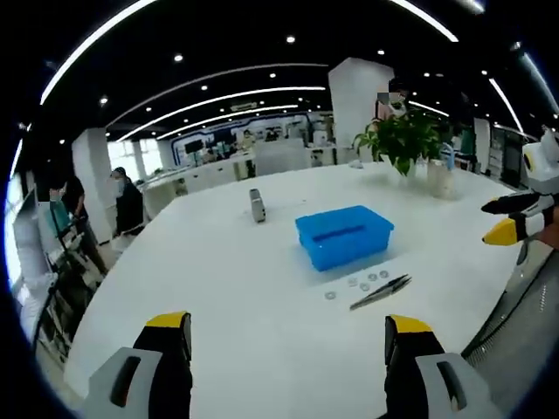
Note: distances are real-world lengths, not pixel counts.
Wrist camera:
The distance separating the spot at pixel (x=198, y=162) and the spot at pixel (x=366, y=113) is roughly 4.27 m.
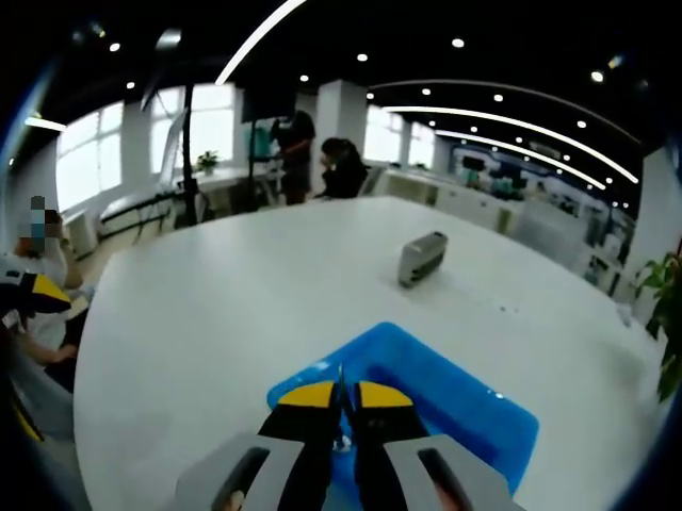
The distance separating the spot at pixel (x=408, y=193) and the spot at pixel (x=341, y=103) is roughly 1.83 m.
